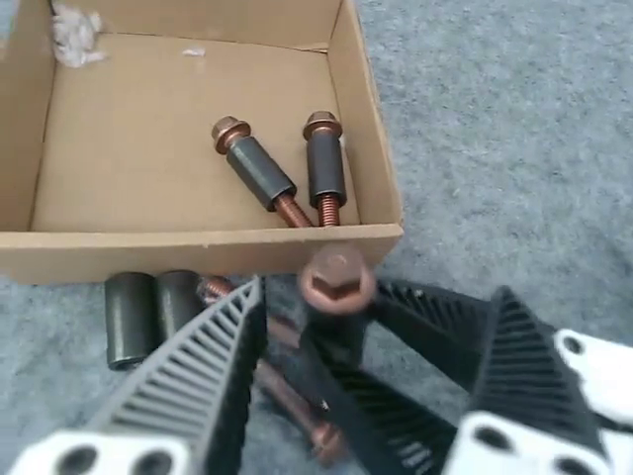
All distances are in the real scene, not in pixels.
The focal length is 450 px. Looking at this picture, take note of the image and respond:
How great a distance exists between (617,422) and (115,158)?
21.4cm

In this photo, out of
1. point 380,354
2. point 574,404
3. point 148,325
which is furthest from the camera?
point 380,354

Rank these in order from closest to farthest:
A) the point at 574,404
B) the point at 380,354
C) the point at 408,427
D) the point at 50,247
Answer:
the point at 574,404 → the point at 408,427 → the point at 50,247 → the point at 380,354

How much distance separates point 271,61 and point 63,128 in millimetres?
117

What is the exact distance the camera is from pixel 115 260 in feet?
0.54

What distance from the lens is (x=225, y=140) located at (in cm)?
21.7

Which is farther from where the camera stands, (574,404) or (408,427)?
(408,427)

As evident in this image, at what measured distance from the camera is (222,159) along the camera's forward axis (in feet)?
0.74

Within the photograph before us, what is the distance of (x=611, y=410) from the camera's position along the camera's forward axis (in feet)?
0.33

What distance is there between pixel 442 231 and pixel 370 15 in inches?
6.61

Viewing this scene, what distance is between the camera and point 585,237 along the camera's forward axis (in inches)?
9.54

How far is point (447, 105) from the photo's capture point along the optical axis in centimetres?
27.6

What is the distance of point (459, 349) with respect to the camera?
0.424 ft

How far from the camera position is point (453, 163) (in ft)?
0.83

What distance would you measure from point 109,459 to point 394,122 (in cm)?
23.0

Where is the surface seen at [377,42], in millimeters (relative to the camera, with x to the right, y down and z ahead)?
(40, -129, 293)

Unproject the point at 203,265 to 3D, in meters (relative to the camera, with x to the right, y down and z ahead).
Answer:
(-0.046, 0.011, 0.181)

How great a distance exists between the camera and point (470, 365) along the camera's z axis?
13.0cm

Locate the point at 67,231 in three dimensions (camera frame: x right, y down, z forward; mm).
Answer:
(-107, -3, 193)

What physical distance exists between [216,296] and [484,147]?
0.581 feet

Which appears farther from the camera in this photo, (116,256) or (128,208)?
(128,208)

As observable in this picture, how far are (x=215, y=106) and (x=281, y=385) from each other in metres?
0.15
